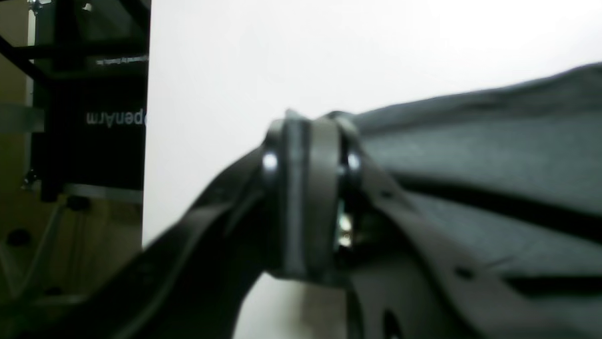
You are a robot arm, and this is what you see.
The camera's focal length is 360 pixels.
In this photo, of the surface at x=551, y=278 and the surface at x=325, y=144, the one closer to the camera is the surface at x=325, y=144.
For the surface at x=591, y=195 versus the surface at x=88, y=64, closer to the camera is the surface at x=591, y=195.
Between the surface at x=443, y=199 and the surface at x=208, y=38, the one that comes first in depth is the surface at x=443, y=199.
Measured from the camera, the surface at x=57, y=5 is 957 millimetres away.
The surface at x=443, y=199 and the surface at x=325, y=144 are 93 millimetres apart.
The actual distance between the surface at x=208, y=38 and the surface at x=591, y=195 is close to 230 millimetres.
